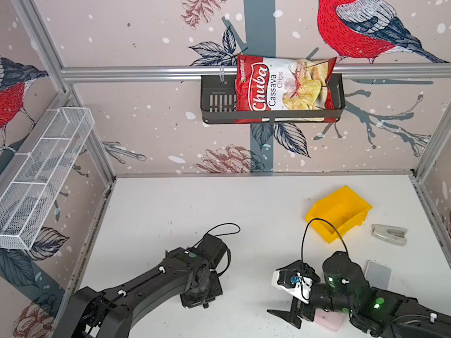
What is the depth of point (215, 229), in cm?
76.3
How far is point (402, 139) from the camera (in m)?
1.17
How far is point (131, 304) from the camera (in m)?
0.48
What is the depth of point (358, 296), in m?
0.61
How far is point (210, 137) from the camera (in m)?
1.15
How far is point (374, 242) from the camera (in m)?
1.05
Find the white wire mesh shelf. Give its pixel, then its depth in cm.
(16, 222), 70.9 cm
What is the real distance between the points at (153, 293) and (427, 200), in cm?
107.5
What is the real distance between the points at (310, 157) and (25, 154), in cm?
89.3
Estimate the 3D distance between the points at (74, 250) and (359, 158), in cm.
104.9
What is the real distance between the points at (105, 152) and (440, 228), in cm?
123.0
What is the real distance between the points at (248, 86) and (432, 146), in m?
0.72
